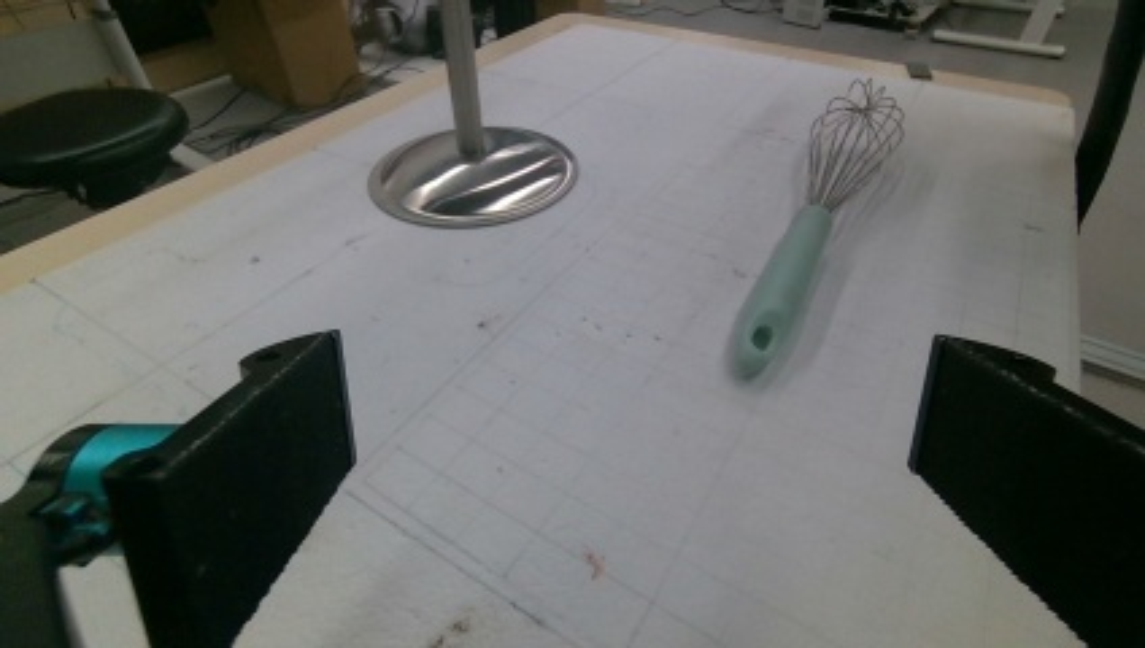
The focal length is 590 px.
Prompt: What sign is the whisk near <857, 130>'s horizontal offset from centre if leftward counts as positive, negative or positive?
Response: negative

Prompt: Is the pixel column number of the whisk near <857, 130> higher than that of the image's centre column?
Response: yes

